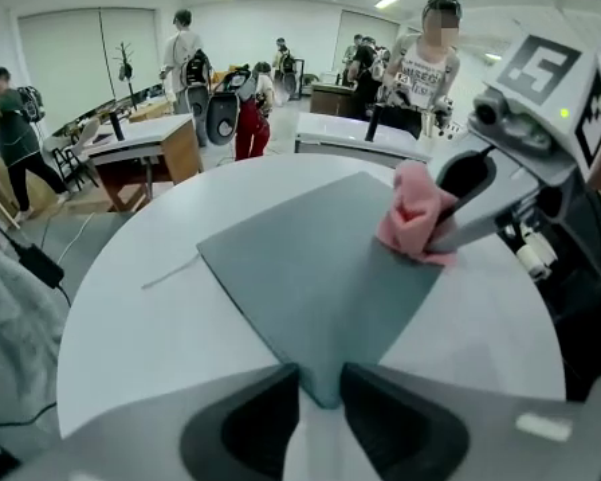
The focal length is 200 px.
Input: Give me the depth of pixel [470, 255]. I need it in m.
Output: 0.183 meters
Input: Check the photo: how much farther is pixel [405, 266] than pixel [291, 339] (m)?
Output: 0.042 meters
Input: How far are pixel [405, 266] and pixel [217, 301] from each other (m)?
Output: 0.157 meters
Input: Seen from the camera, which is farther off, pixel [217, 301] or pixel [267, 249]?
Output: Pixel [267, 249]
